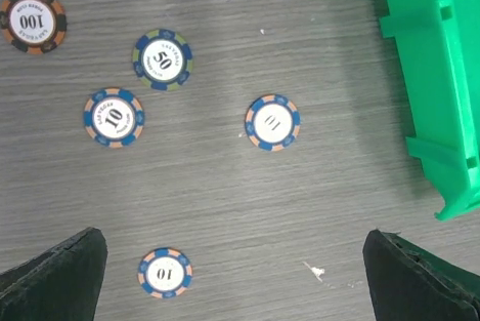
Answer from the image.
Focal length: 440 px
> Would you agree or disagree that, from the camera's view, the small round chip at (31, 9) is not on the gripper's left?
disagree
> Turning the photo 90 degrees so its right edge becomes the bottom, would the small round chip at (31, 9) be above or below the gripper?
above
